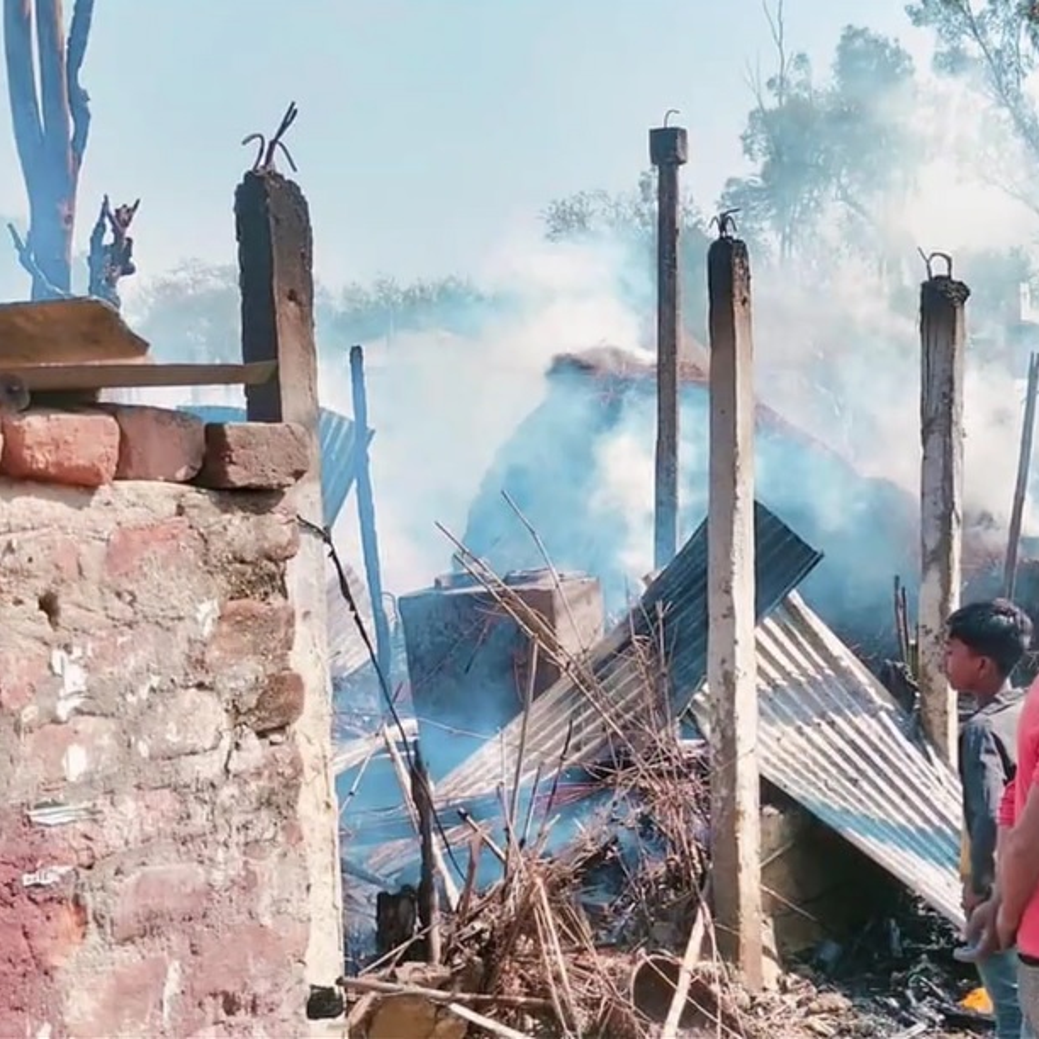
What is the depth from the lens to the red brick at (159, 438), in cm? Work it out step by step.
Edge pixels: (102, 404), (195, 477)
Actual size parallel to the image plane ≈ 20.5 cm
Apparent size = √((195 − 102)² + (477 − 404)²) = 118 px
Focal length ≈ 1480 px
Depth = focal length × actual size ÷ apparent size = 1480 × 20.5 ÷ 118 = 257.1 cm
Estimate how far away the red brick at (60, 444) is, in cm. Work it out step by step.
Edge pixels: (3, 447), (119, 452)
Actual size parallel to the image plane ≈ 18.7 cm
Apparent size = √((119 − 3)² + (452 − 447)²) = 116 px
Depth = focal length × actual size ÷ apparent size = 1480 × 18.7 ÷ 116 = 238.6 cm
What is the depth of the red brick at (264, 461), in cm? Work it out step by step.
Edge pixels: (203, 457), (317, 459)
Actual size parallel to the image plane ≈ 21.2 cm
Apparent size = √((317 − 203)² + (459 − 457)²) = 114 px
Depth = focal length × actual size ÷ apparent size = 1480 × 21.2 ÷ 114 = 275.2 cm
